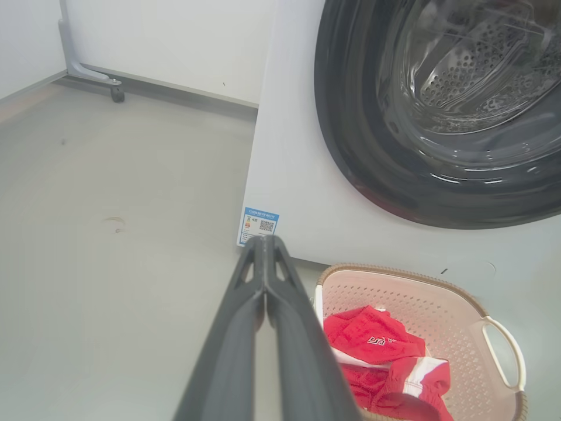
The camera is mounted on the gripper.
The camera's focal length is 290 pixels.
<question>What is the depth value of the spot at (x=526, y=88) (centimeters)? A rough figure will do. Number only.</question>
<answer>38</answer>
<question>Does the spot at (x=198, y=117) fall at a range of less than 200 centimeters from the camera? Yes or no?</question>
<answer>Yes.</answer>
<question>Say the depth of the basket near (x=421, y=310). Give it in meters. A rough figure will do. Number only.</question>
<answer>0.53</answer>
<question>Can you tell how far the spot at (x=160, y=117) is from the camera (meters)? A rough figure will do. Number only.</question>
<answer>1.04</answer>
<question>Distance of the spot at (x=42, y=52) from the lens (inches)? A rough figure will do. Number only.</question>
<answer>36</answer>
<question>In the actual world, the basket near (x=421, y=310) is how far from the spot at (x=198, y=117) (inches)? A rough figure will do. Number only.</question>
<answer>38</answer>
